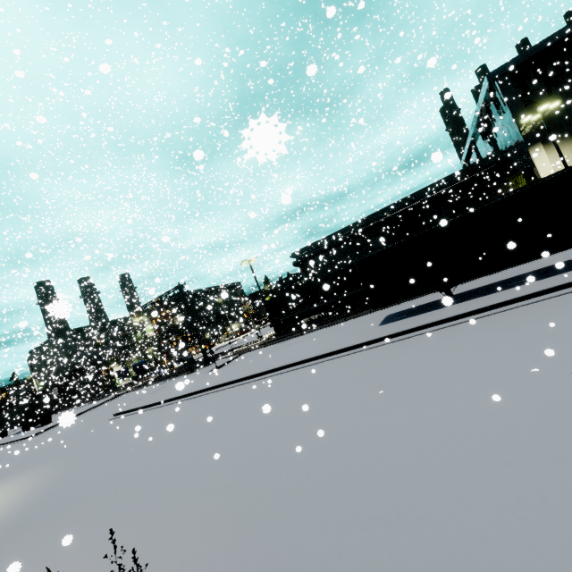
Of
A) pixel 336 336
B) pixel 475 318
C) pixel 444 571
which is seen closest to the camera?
pixel 444 571

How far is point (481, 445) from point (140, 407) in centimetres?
2087

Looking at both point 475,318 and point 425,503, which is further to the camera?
point 475,318

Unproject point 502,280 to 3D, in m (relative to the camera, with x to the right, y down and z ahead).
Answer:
(10.78, -0.29, 14.22)

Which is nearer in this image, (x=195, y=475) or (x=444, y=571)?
(x=444, y=571)

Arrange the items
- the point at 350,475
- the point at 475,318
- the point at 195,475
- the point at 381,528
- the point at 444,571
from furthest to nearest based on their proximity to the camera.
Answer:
the point at 475,318, the point at 195,475, the point at 350,475, the point at 381,528, the point at 444,571

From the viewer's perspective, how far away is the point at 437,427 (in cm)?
514

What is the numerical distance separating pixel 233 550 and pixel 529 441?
451cm

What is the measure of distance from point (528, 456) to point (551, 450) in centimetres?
28

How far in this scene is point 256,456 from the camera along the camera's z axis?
22.2 feet

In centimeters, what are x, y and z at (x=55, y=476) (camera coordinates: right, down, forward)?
(-942, 781, 1170)

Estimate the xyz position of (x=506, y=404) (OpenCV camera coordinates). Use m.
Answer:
(3.88, 2.08, 5.04)

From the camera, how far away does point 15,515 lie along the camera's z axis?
913cm

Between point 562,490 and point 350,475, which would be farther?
point 350,475

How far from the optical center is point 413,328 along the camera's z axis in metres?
11.8

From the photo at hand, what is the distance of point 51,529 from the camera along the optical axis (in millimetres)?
7156

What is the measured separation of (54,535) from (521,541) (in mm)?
9354

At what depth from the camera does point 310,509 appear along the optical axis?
4.37m

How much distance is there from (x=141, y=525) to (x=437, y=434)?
601 centimetres

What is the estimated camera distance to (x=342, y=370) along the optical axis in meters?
10.8

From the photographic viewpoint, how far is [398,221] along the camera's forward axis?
1613 inches

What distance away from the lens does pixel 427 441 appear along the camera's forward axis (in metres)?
4.88

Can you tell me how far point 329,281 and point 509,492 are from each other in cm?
2523
